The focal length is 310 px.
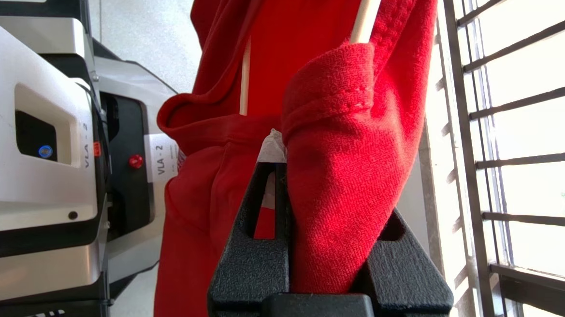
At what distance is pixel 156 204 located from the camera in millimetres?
699

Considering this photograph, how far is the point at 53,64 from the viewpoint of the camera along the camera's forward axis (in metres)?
0.45

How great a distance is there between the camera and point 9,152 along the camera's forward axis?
25.8 cm

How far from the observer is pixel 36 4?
18.28 inches

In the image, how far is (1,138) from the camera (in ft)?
0.82

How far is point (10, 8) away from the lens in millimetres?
461

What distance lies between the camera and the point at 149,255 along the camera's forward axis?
68.5 cm

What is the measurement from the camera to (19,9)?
1.527ft
